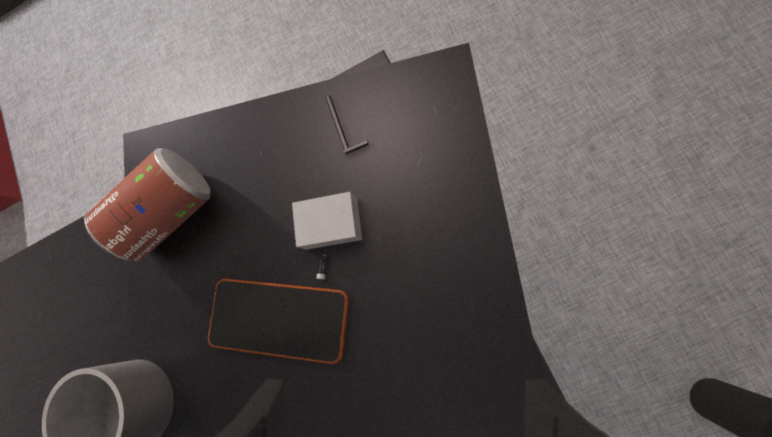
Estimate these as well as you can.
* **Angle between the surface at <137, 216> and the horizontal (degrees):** 36 deg
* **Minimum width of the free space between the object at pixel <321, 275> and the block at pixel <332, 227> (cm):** 1 centimeter
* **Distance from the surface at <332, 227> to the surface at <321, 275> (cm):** 5 centimeters
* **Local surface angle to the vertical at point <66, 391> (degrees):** 0 deg
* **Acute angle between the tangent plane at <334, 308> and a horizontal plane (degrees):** 0 deg
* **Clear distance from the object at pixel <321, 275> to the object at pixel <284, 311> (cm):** 1 centimeter
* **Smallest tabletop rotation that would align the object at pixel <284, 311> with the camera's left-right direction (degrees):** 6 deg
